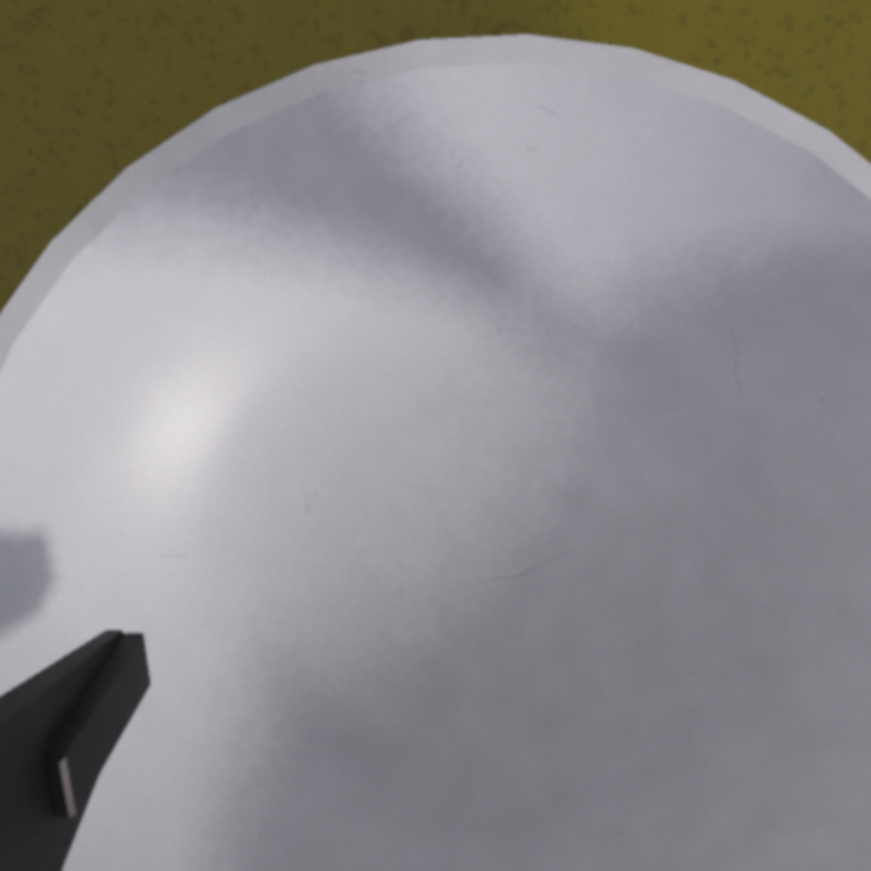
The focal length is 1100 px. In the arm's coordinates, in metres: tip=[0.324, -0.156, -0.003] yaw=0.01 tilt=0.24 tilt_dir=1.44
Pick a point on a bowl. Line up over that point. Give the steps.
Bowl: at (503, 481)
Where the gripper would land: (518, 599)
Error right in the image ≈ -0.002 m
Error up in the image ≈ 0.018 m
Image right, in the arm's axes = (cos(yaw), sin(yaw)) = (cos(0.01), sin(0.01)) = (1.000, 0.010)
Image up, in the arm's axes = (-sin(yaw), cos(yaw)) = (-0.010, 1.000)
Move = error right * image right + error up * image up = -0.002 * (1.000, 0.010) + 0.018 * (-0.010, 1.000) = (-0.002, 0.018) m
New position = tip + move = (0.324, -0.156) + (-0.002, 0.018) = (0.322, -0.138) m
Length of the move = sqrt((-0.002)^2 + 0.018^2) = 0.018 m
Lined up already (within 0.02 m)? 0.018 < 0.02, so yes
